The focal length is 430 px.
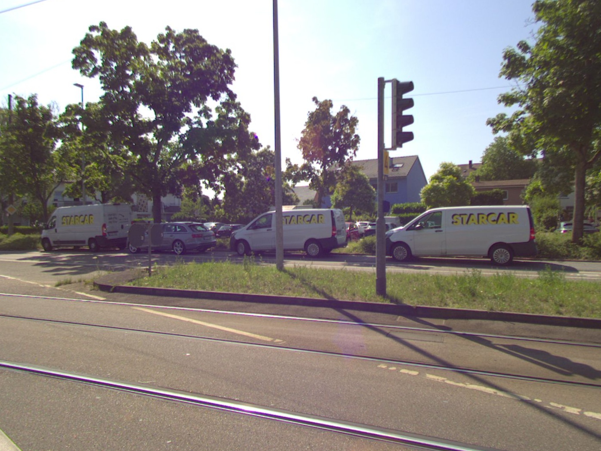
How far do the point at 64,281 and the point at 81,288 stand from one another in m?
1.62

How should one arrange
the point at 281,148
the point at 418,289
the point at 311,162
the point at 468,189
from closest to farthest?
the point at 418,289 < the point at 281,148 < the point at 311,162 < the point at 468,189

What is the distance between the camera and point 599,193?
1217 inches

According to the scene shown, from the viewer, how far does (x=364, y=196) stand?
142 feet

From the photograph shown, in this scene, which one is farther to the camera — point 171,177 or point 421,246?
point 171,177

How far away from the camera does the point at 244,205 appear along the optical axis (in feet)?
153

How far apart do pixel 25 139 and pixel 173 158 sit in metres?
10.1

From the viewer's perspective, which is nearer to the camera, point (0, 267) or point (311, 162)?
point (0, 267)

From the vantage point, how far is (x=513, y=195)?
72.8m

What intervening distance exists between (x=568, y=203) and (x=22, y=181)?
241 ft

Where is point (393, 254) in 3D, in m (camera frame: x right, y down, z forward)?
(3.31, 1.00, 15.57)

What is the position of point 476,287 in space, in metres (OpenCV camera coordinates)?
(2.92, 1.00, 7.31)

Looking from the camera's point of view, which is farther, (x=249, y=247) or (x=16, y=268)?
(x=249, y=247)

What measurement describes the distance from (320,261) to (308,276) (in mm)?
7861

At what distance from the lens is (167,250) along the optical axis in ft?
64.5

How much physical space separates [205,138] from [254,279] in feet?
48.8

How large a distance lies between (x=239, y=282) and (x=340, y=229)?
944 cm

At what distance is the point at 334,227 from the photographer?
1690cm

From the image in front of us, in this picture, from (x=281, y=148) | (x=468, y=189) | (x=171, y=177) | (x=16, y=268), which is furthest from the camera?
(x=468, y=189)

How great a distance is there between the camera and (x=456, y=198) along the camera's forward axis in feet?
130

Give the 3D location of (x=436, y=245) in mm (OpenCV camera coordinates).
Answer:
(4555, 653, 14791)

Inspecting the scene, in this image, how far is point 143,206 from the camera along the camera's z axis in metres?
62.6

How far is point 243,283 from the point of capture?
8334mm
